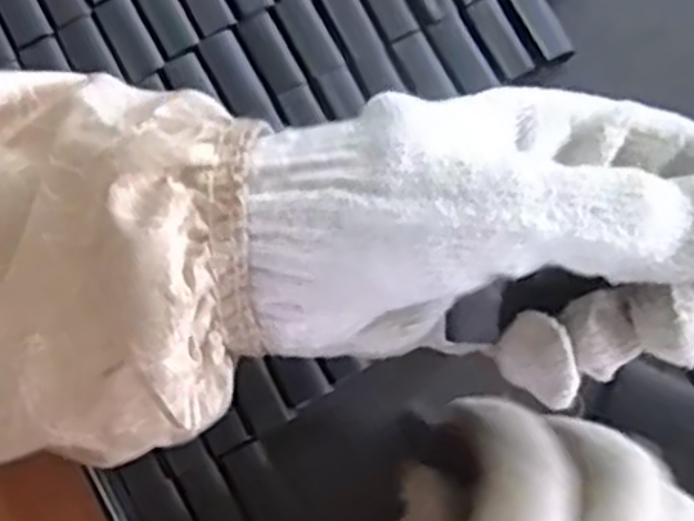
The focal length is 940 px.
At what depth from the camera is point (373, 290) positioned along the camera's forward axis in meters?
0.231

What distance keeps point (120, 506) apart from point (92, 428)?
7.1 cm

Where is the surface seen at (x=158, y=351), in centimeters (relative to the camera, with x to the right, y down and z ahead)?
(-4.6, 2.2, 22.1)

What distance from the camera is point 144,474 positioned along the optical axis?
296 millimetres

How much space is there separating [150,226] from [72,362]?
0.040m

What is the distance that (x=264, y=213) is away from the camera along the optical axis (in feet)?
0.747

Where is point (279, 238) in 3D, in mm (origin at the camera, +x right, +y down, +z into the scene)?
(-17, -5, 228)

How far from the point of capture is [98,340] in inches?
8.78

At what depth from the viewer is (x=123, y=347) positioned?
0.221 meters

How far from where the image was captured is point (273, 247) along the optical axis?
23.0cm

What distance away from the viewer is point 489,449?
0.273 meters

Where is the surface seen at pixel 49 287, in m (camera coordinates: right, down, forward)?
(-0.076, 0.007, 0.230)

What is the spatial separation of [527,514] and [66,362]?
128 mm

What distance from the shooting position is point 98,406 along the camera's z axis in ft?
0.746

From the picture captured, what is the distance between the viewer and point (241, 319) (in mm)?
238
